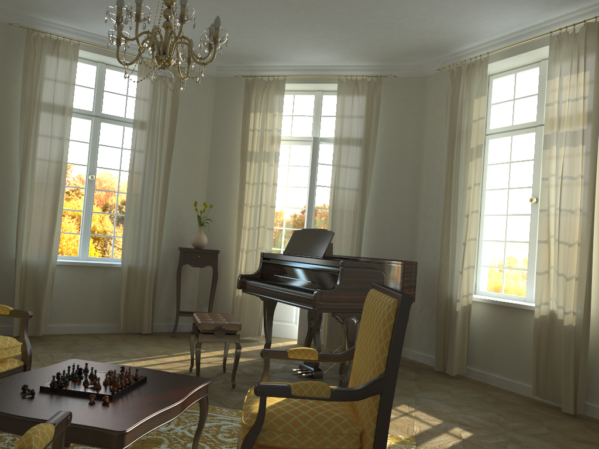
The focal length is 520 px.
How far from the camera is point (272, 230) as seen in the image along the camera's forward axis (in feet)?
21.8

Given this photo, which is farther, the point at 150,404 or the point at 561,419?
the point at 561,419

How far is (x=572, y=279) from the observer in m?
4.47

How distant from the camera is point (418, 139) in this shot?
6470mm

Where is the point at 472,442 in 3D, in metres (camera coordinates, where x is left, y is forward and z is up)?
(-1.19, 3.57, -1.50)

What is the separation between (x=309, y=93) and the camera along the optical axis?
23.4 feet

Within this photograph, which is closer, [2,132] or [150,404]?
[150,404]

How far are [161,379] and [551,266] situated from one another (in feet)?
12.1

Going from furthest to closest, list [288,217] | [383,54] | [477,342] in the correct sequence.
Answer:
[288,217], [383,54], [477,342]

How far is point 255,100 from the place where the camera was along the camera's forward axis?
22.2 feet

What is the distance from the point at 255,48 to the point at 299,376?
387 centimetres

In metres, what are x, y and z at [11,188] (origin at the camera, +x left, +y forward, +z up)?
(3.25, 5.86, 0.41)

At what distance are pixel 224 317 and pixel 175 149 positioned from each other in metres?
2.99

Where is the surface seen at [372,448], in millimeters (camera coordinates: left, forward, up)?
(-292, 2082, -900)

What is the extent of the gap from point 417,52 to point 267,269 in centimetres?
305

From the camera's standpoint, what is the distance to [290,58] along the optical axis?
654cm

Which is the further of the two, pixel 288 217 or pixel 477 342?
pixel 288 217

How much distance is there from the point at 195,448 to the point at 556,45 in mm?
4576

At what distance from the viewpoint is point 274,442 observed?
2074mm

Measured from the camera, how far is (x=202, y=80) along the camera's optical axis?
7.04m

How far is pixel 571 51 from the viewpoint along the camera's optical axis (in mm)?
4681

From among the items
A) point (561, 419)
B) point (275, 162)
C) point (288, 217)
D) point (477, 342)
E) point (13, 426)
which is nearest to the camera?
point (13, 426)

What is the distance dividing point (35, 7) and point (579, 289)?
611cm
